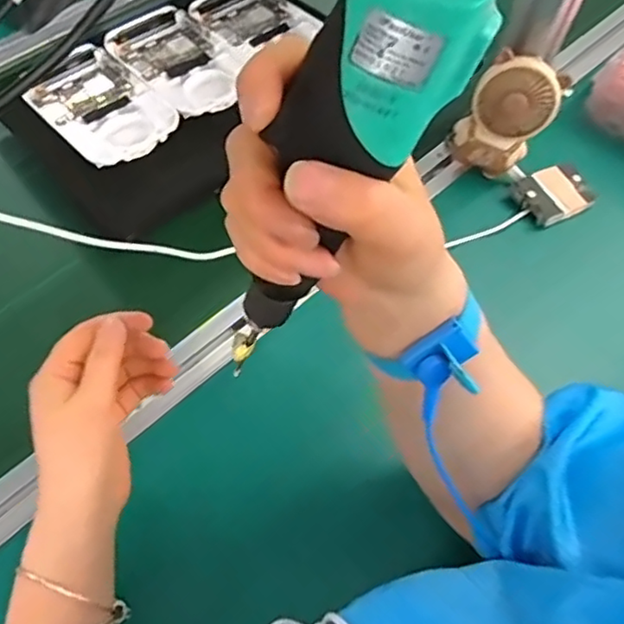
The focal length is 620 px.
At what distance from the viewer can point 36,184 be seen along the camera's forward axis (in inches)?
21.58

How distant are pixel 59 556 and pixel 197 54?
1.593 ft

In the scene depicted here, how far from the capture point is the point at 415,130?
0.646ft

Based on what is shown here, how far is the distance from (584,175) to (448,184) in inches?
4.74

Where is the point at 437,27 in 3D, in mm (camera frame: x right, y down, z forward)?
(33, -77, 171)

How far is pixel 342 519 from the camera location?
1.495ft

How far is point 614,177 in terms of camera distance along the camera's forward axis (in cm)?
61.5

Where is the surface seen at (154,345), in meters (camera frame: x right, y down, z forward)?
(-0.106, 0.022, 0.406)

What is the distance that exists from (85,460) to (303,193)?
0.22 meters

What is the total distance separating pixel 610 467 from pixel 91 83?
52.5 centimetres

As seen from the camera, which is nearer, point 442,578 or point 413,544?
point 442,578

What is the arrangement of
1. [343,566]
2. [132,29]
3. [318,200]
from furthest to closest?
[132,29] > [343,566] > [318,200]

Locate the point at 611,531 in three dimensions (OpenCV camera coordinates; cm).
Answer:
(14.2, 10.5, 32.2)

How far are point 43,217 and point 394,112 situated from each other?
452 millimetres

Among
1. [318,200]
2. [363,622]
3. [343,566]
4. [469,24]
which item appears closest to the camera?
[469,24]

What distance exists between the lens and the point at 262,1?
2.186ft

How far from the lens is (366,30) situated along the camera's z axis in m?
0.17

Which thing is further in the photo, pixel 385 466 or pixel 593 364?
pixel 593 364

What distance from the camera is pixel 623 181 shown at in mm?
610

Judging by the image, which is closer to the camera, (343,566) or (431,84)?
(431,84)

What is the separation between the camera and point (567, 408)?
390mm

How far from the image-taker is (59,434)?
1.129 ft

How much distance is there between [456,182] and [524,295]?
12.5 centimetres
